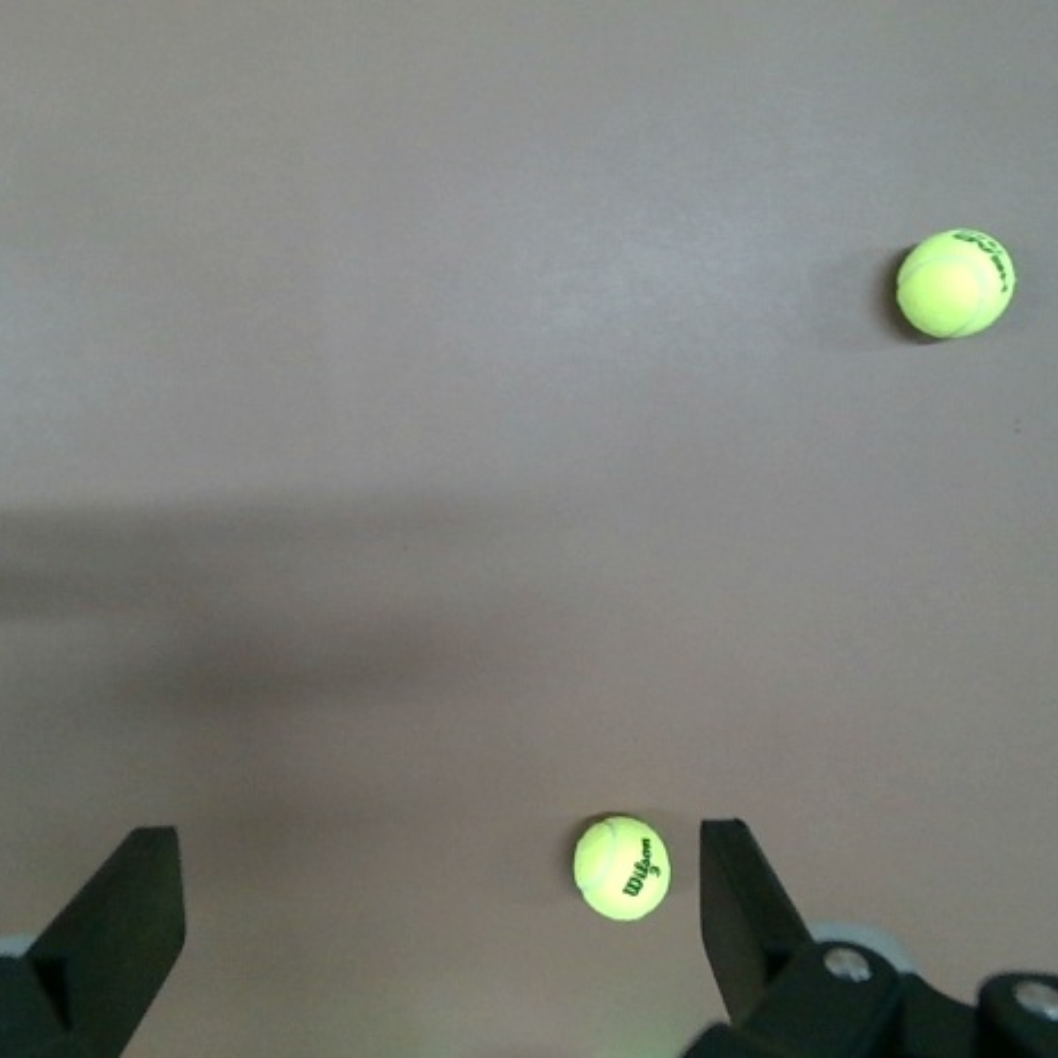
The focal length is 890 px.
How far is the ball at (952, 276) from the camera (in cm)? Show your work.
Actual size ~ 6.6 cm
Endpoints: (933, 238), (980, 332)
Size in the image = sqrt((980 - 933)**2 + (332 - 238)**2) = 105 px
Depth = focal length * actual size / size in the image = 890 * 6.6 / 105 = 55.9 cm
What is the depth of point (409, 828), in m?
0.667
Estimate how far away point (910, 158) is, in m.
0.580
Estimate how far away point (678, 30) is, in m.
0.571
